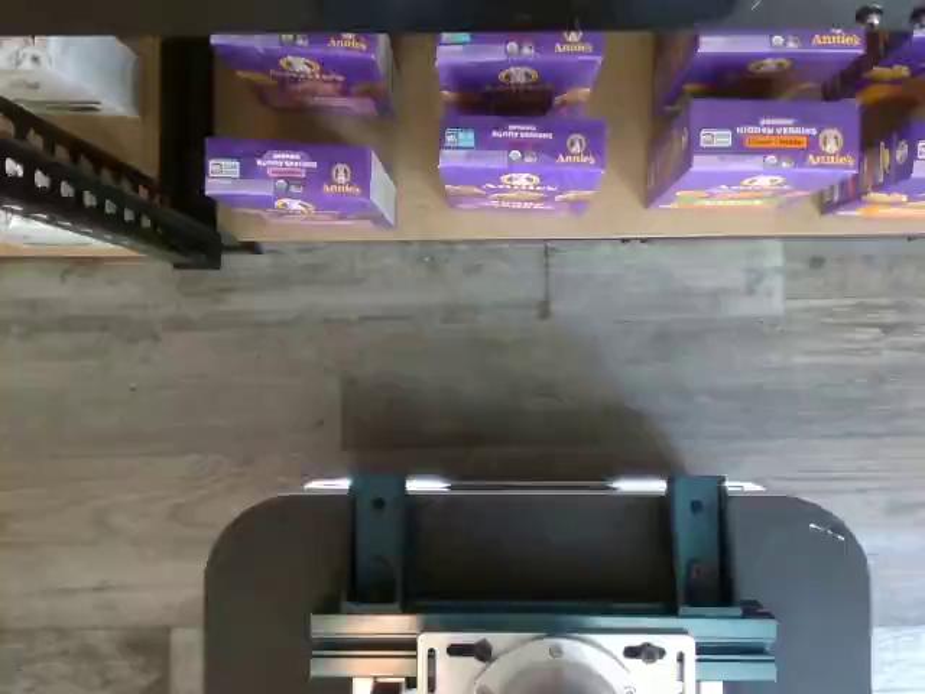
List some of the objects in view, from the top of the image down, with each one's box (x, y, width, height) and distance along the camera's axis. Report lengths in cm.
purple Annie's box: [653, 29, 211, 82], 76.6 cm
purple Annie's box: [830, 29, 95, 77], 78.1 cm
purple Annie's box: [436, 32, 168, 84], 75.0 cm
purple Annie's box: [211, 33, 182, 81], 78.1 cm
white package: [0, 36, 139, 81], 77.6 cm
black metal shelf frame: [0, 39, 256, 230], 62.2 cm
purple Annie's box: [648, 100, 212, 108], 71.8 cm
purple Annie's box: [439, 116, 168, 98], 72.5 cm
purple Annie's box: [822, 119, 103, 99], 77.0 cm
purple Annie's box: [205, 137, 191, 89], 72.7 cm
white package: [0, 210, 114, 39], 84.0 cm

